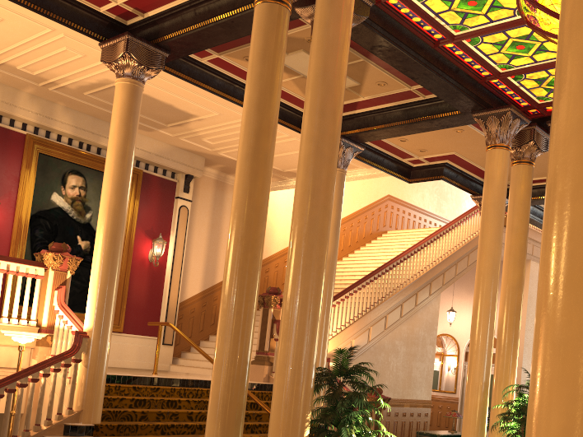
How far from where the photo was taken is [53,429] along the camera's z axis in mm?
8674

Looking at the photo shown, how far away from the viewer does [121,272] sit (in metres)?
15.1

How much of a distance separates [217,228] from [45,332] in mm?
7720

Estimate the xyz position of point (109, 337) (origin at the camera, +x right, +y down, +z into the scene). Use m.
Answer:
(-2.30, 1.53, 9.27)

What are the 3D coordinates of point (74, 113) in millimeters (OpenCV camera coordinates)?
(-4099, -1940, 14281)

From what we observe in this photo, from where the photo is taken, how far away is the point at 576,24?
44.2 inches

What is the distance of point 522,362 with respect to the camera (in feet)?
67.7

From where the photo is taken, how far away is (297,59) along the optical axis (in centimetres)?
1057

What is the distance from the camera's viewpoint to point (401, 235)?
21.3 m

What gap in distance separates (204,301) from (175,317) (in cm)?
120

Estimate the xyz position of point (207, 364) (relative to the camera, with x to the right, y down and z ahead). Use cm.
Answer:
(-175, 312, 1527)

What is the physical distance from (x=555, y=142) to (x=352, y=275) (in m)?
17.6

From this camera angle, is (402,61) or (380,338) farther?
(380,338)

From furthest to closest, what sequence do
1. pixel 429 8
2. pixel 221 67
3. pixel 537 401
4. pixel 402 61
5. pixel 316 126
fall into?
1. pixel 221 67
2. pixel 402 61
3. pixel 429 8
4. pixel 316 126
5. pixel 537 401

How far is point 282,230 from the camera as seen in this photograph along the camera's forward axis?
748 inches

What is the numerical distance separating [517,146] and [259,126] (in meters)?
5.63

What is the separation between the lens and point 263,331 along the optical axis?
1312 cm

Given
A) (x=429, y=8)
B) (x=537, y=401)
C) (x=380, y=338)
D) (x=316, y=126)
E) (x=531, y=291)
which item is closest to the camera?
(x=537, y=401)

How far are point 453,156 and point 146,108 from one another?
5.84 metres

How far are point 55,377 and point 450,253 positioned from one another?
11407 mm

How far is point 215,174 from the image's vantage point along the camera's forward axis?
688 inches

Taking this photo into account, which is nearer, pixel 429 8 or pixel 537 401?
pixel 537 401

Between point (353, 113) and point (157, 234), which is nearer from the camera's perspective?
point (353, 113)
